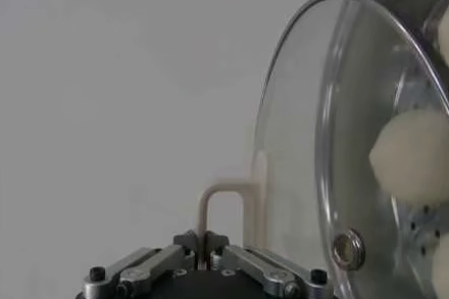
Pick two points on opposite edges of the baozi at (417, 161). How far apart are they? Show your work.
True size ≈ 7.2 cm
Endpoints: (400, 114), (433, 205)
Size in pixels = √((433 - 400)² + (205 - 114)²) = 97 px
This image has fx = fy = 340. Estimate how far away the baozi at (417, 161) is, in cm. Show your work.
Depth = focal length × true size / size in pixels = 340 × 7.2 / 97 = 25.2 cm
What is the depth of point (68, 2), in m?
0.554
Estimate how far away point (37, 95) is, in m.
0.559
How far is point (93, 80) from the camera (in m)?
0.555
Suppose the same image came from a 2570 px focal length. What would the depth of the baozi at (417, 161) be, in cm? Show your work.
Depth = focal length × true size / size in pixels = 2570 × 7.2 / 97 = 190.8 cm
